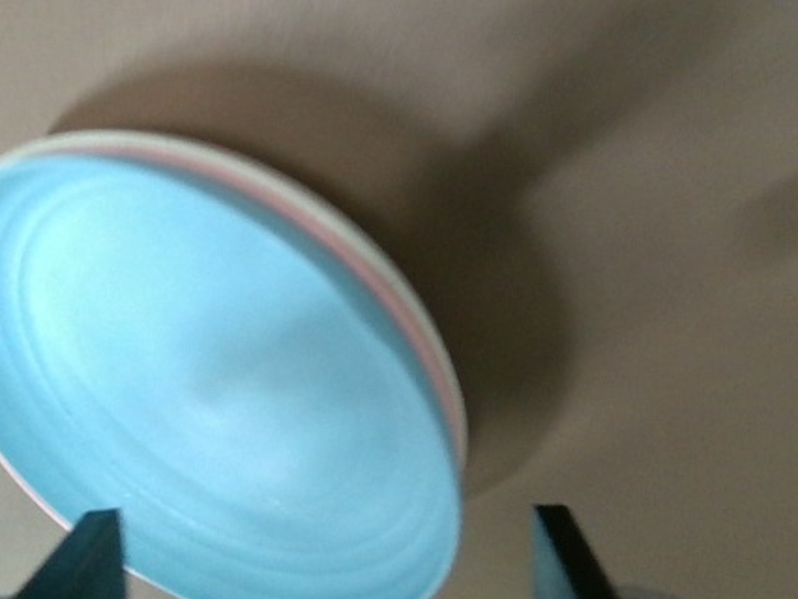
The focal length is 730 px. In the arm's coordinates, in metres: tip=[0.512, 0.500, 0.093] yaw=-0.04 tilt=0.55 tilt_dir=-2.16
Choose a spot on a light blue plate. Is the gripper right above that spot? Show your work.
Light blue plate: at (163, 356)
Where the gripper would land: (428, 290)
Offset right in the image ≈ -0.093 m
Offset up in the image ≈ -0.034 m
Image right, in the arm's axes = (cos(yaw), sin(yaw)) = (cos(-0.04), sin(-0.04)) = (0.999, -0.040)
Image up, in the arm's axes = (-sin(yaw), cos(yaw)) = (0.040, 0.999)
Move = offset right · image right + offset up · image up = -0.093 · (0.999, -0.040) + (-0.034) · (0.040, 0.999) = (-0.094, -0.030) m
New position = tip + move = (0.512, 0.500) + (-0.094, -0.030) = (0.418, 0.470) m
Distance to move = √((-0.094)² + (-0.030)²) = 0.099 m
Lined up (within 0.02 m)? 0.099 ≥ 0.02, so no
